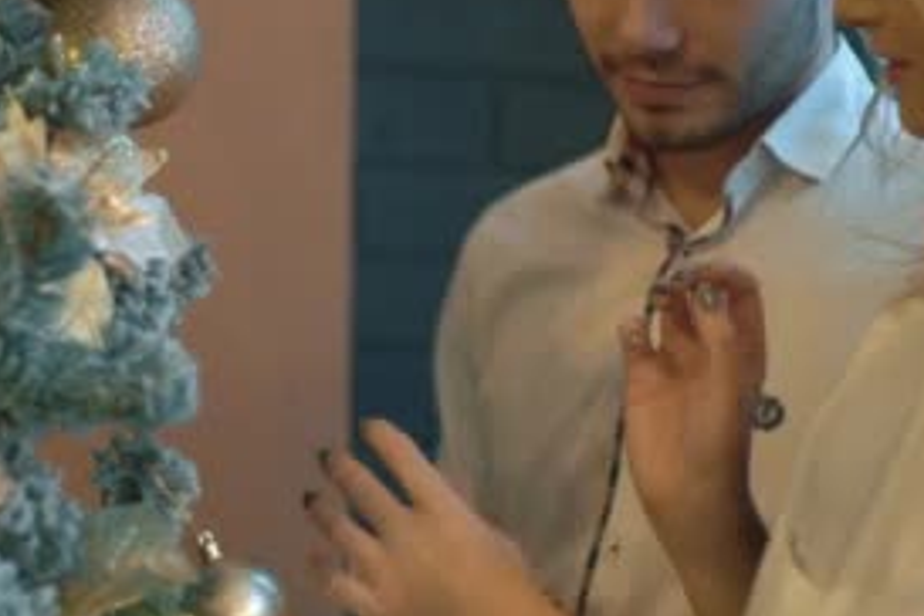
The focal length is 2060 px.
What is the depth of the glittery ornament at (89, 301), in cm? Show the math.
Edges: (96, 258), (80, 344)
True span ≈ 3.8 cm
Span in the image = √((96 - 80)² + (344 - 258)²) = 87 px
Distance from the camera = focal length × true span / span in the image = 2060 × 3.8 / 87 = 90.0 cm
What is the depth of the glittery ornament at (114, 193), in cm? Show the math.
Edges: (104, 141), (143, 268)
True span ≈ 6.2 cm
Span in the image = √((143 - 104)² + (268 - 141)²) = 133 px
Distance from the camera = focal length × true span / span in the image = 2060 × 6.2 / 133 = 96.0 cm
